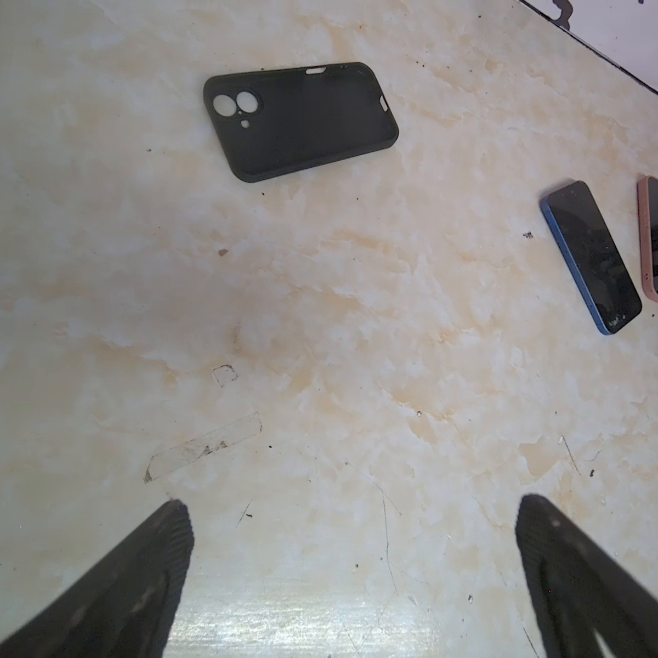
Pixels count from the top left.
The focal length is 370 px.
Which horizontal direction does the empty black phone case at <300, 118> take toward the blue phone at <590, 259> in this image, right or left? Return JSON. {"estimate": "right"}
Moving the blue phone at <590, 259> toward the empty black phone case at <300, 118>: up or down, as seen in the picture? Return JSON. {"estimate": "up"}
